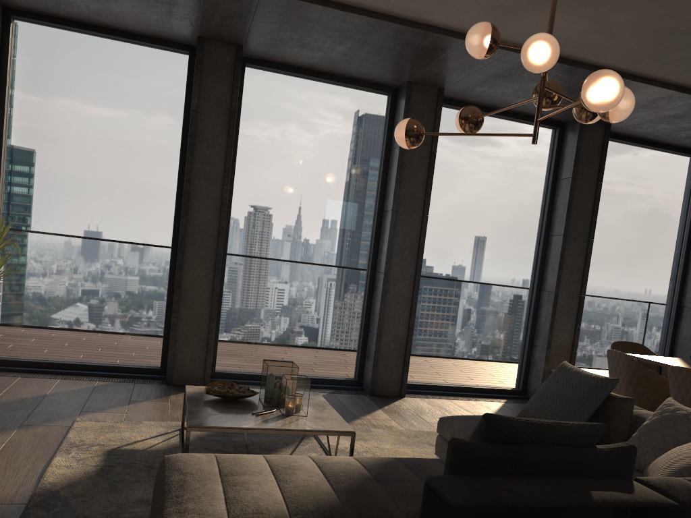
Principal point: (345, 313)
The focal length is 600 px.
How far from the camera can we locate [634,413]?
3.48 meters

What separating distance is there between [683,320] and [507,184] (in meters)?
2.75

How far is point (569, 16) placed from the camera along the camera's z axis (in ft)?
13.0

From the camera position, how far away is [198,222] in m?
5.23

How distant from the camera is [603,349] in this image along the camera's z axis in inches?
270

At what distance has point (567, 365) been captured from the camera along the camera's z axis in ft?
12.7

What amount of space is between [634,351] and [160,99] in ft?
16.1

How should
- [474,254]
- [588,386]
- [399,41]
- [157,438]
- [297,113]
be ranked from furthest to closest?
[474,254]
[297,113]
[399,41]
[157,438]
[588,386]

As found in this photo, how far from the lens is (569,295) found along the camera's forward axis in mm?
6342

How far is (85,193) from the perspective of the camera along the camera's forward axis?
17.1ft

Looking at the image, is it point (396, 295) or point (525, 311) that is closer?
point (396, 295)

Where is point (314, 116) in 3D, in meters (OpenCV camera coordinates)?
(-0.29, -1.88, 5.67)

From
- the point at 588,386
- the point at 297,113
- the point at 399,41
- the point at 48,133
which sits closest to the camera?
the point at 588,386

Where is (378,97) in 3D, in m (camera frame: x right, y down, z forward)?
(0.33, -2.11, 5.81)

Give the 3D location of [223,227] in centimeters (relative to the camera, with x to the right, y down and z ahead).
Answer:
(-108, -76, 526)

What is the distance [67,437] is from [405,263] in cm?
339

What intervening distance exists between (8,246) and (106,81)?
165 centimetres

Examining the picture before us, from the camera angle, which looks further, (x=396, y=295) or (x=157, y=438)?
(x=396, y=295)

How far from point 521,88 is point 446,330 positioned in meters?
2.45

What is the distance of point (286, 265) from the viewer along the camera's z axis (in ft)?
18.9

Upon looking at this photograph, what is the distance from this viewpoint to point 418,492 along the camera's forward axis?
238 centimetres

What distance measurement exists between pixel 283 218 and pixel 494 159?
7.62ft

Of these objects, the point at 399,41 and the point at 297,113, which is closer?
the point at 399,41
